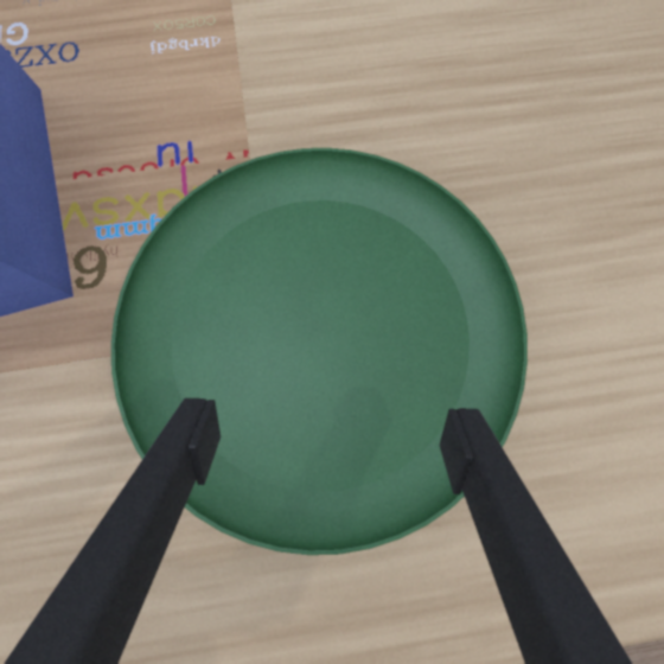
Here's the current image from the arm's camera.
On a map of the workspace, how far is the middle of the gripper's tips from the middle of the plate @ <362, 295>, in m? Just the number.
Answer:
0.038
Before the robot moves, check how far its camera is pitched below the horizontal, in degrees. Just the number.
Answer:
77
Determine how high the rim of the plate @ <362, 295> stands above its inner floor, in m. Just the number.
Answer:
0.013
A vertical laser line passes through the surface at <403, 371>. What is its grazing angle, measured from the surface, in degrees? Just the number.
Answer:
90
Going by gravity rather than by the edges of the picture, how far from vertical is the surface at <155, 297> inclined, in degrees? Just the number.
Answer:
67
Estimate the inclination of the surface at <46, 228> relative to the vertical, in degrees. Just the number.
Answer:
0
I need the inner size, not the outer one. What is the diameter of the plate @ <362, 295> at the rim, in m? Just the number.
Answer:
0.165
